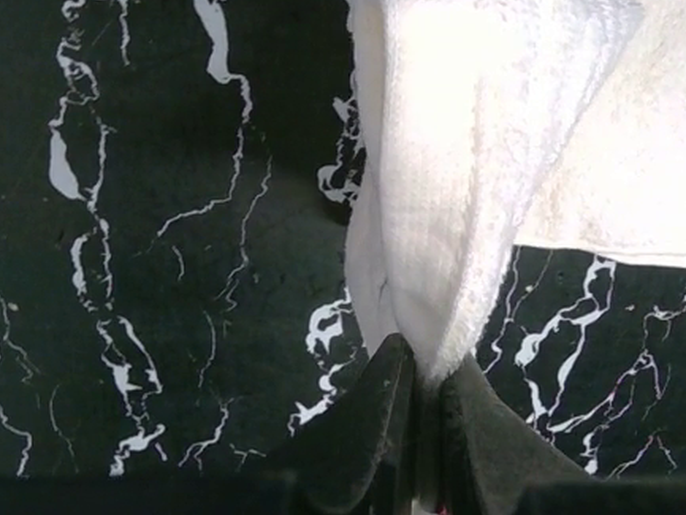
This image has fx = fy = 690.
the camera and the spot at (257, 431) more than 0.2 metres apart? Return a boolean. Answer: true
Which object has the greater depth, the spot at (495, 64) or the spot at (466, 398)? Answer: the spot at (495, 64)
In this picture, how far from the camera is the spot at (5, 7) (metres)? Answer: about 0.238 metres
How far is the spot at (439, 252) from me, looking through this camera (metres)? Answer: about 0.128 metres
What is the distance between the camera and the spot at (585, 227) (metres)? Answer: about 0.297 metres
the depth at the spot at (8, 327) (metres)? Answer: about 0.300 metres
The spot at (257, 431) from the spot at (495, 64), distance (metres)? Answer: about 0.263 metres
